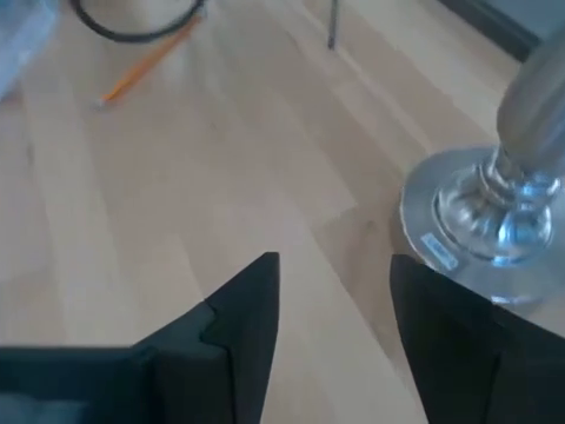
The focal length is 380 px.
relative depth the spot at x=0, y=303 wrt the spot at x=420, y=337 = 0.20 m
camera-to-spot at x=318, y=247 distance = 0.29 m
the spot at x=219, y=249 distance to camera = 0.30 m
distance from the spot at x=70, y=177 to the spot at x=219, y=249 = 0.16 m
